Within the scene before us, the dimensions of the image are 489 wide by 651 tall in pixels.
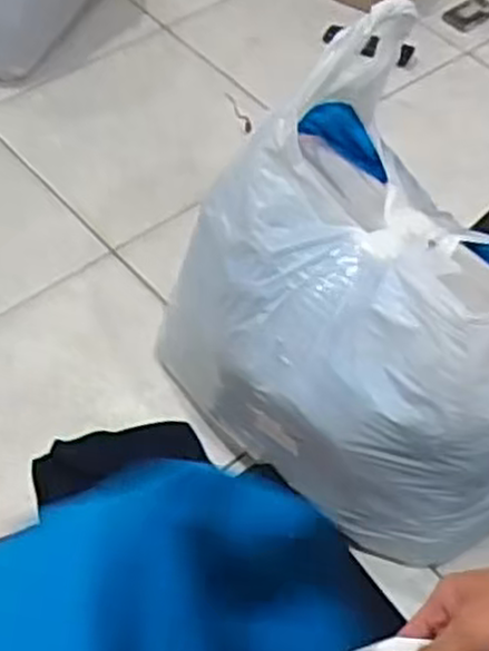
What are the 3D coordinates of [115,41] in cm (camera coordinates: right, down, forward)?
(-22.1, -48.3, 154.2)

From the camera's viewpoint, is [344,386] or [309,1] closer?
[344,386]

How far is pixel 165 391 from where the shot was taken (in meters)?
1.113

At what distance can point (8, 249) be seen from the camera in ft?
4.081

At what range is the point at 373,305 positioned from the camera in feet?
2.606

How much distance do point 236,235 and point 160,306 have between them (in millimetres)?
349

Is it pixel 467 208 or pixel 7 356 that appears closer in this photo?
pixel 7 356

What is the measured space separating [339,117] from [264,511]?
0.837m

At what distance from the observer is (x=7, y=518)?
3.302 feet

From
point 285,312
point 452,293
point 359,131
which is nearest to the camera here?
point 452,293

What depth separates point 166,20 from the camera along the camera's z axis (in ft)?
5.364

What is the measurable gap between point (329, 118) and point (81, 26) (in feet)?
2.191

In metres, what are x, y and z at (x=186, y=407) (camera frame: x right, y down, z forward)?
(-0.074, 0.107, 1.095)

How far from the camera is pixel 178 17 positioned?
1613 mm

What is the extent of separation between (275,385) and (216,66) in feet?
2.613

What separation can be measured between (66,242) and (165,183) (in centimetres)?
18.9

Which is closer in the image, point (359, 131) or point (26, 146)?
point (359, 131)

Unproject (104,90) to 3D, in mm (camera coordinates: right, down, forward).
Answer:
(-221, -367, 1410)

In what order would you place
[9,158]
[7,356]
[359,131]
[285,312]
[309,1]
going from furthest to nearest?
[309,1] → [9,158] → [7,356] → [359,131] → [285,312]

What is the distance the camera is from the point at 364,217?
868mm

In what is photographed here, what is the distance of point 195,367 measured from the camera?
1.018m

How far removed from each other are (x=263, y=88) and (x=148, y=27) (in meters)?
0.280

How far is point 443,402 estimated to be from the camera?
761 millimetres
